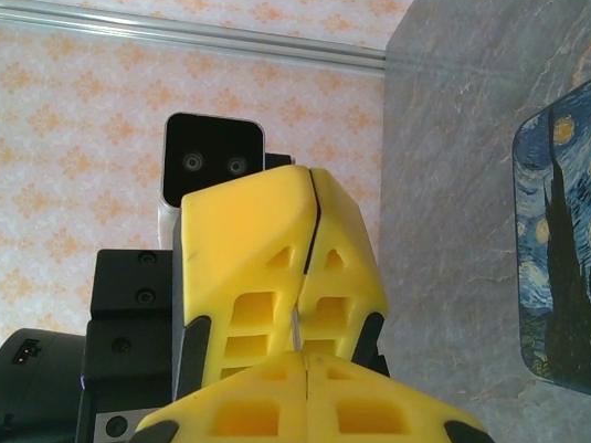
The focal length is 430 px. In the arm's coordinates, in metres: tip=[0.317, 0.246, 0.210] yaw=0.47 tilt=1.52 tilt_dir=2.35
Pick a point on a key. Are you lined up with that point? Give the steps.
Key: pixel (296, 334)
Going straight down, the gripper lands at: (312, 373)
Offset right in the image: about -0.002 m
Offset up in the image: about 0.010 m
Image right, in the arm's axes = (cos(yaw), sin(yaw)) = (cos(0.47), sin(0.47)) = (0.892, 0.453)
Image up, in the arm's axes = (-sin(yaw), cos(yaw)) = (-0.453, 0.892)
Move = offset right * image right + offset up * image up = -0.002 * (0.892, 0.453) + 0.010 * (-0.453, 0.892) = (-0.006, 0.008) m
New position = tip + move = (0.317, 0.246) + (-0.006, 0.008) = (0.311, 0.254) m
Length of the move = sqrt((-0.006)^2 + 0.008^2) = 0.010 m
Lined up (within 0.02 m)? 0.010 < 0.02, so yes
